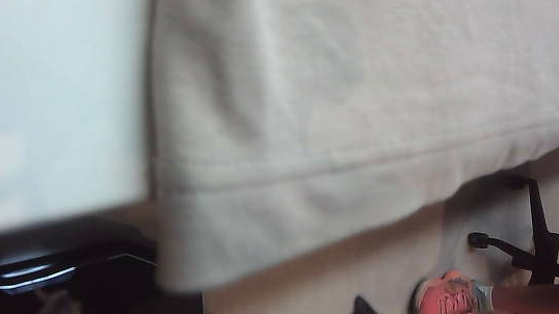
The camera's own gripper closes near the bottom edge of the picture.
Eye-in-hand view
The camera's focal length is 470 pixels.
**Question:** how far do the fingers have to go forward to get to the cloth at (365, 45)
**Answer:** 0.060 m.

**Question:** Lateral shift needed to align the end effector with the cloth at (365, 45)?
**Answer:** Right 0.039 m.

